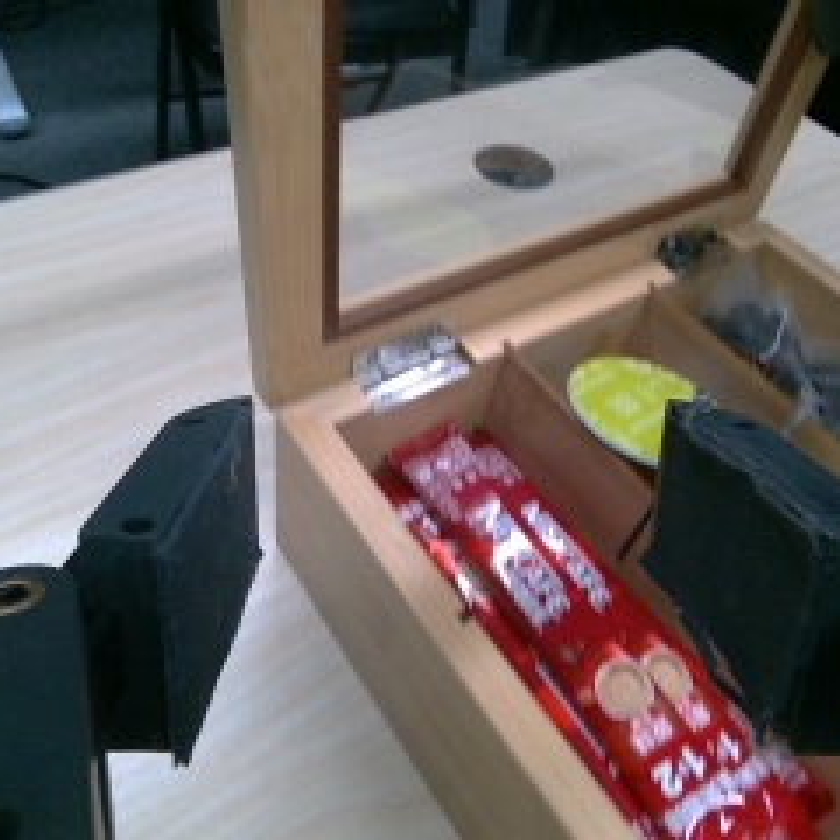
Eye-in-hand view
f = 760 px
The estimated width of the hinge near (x=407, y=365) is 2 cm.
The Euclidean distance from the wooden tea box near (x=561, y=292) to the hinge near (x=407, y=365) measures 7 cm.
